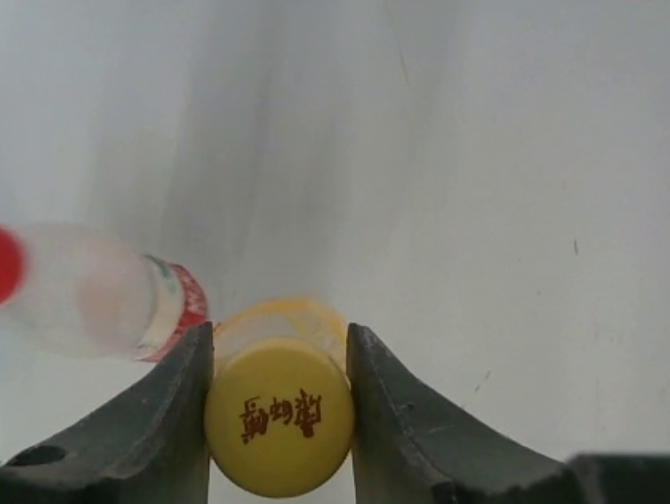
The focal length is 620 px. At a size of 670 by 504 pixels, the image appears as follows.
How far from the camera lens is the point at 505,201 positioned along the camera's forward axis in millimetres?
425

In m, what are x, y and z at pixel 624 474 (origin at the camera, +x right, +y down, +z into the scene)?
(0.016, 0.012, 0.035)

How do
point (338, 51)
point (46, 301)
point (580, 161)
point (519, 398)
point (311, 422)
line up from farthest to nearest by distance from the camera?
point (338, 51), point (580, 161), point (519, 398), point (46, 301), point (311, 422)

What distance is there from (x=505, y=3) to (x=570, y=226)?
167 millimetres

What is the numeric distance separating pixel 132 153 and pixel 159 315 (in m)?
0.199

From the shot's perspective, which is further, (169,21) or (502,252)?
(169,21)

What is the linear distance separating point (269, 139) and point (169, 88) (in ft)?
0.301

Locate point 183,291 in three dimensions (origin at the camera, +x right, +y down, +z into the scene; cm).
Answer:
(-8.5, 2.2, 34.3)

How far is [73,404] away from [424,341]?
0.251 meters

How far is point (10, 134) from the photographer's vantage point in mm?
478

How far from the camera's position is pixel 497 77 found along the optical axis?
44.4 centimetres

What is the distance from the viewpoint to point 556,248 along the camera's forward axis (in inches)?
16.37

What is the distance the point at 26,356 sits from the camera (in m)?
0.439

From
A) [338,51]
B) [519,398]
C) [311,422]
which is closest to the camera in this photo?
[311,422]

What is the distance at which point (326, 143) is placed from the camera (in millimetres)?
447

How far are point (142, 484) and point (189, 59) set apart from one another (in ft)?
1.471

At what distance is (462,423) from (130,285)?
224 mm

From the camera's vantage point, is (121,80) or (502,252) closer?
(502,252)

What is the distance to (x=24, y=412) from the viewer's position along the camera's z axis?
431 mm

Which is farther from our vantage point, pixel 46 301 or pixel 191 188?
pixel 191 188

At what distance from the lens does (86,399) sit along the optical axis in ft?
1.403

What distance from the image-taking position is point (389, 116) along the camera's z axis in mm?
446

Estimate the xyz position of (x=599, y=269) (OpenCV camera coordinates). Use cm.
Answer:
(16.9, 1.1, 41.0)
